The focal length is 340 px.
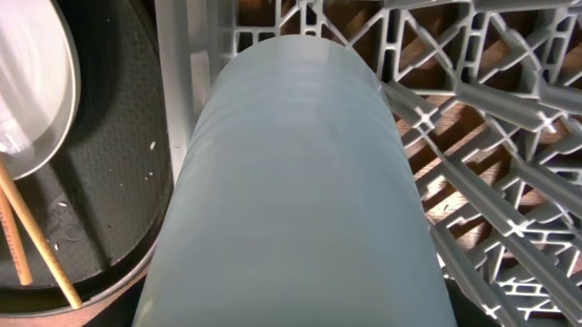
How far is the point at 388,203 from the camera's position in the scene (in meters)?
0.07

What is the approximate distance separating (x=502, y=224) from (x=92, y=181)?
27.9 centimetres

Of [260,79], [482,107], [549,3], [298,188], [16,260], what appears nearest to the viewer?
[298,188]

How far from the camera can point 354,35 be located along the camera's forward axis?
21.2 cm

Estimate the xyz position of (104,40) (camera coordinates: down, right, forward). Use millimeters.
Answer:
(-84, -127, 225)

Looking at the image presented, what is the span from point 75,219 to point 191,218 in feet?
0.88

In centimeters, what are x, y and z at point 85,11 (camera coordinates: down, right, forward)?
(-10.1, -13.6, 21.8)

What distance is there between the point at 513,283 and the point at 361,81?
260 millimetres

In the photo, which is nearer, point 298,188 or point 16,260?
point 298,188

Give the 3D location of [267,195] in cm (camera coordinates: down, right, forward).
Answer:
(0.6, -0.4, 6.5)

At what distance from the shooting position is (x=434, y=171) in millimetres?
246

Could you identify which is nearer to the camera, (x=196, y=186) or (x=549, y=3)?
(x=196, y=186)

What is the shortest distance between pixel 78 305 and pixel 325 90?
2.75 inches

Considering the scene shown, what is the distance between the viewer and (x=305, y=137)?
73 mm

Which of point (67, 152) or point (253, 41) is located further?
point (67, 152)

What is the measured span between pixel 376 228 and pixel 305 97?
35 millimetres

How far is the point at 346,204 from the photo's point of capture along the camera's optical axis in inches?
2.55

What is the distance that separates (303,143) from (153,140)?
0.21 metres

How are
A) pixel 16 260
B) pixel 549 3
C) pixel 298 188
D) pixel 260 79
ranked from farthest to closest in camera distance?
pixel 16 260, pixel 549 3, pixel 260 79, pixel 298 188

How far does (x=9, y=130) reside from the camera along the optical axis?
0.25 m

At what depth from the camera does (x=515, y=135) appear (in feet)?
0.75

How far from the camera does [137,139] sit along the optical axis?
25.2 cm

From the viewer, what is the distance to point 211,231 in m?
0.06
